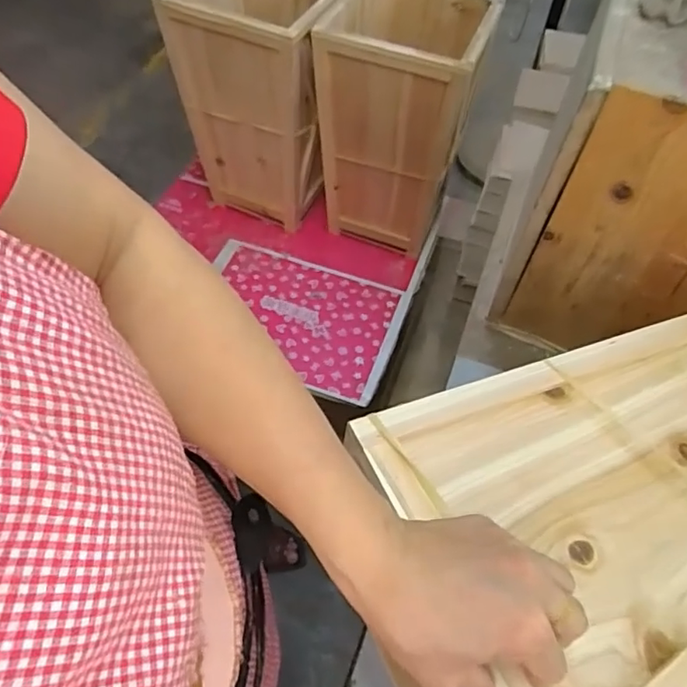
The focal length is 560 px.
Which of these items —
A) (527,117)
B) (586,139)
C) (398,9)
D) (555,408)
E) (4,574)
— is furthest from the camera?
(527,117)

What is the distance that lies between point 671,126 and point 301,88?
0.623m

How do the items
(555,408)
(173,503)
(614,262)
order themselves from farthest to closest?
(614,262), (555,408), (173,503)

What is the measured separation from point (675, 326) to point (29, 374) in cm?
54.2

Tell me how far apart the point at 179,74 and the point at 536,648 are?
40.81 inches

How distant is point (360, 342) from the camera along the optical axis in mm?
1075

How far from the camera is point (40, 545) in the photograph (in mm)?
150

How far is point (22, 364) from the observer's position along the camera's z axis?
0.526ft

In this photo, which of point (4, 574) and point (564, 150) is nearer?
point (4, 574)

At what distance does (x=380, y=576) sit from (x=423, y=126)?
0.799 meters

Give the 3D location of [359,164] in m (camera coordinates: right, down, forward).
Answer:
(0.029, -0.325, 1.010)

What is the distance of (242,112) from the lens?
100.2 centimetres

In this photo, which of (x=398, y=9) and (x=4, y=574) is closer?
(x=4, y=574)

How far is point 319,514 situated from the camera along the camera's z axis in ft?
0.926

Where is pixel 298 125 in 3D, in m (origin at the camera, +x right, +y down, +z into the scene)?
(-0.081, -0.391, 1.001)

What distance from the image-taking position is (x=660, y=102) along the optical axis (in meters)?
0.478

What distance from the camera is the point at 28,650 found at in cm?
14.5

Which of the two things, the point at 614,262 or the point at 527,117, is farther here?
the point at 527,117

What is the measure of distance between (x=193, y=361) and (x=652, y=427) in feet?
1.231

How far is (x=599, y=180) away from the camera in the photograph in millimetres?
558

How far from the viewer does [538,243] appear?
649mm

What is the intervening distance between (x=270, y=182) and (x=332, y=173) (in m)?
0.143

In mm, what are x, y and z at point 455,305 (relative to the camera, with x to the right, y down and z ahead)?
(287, -100, 1433)
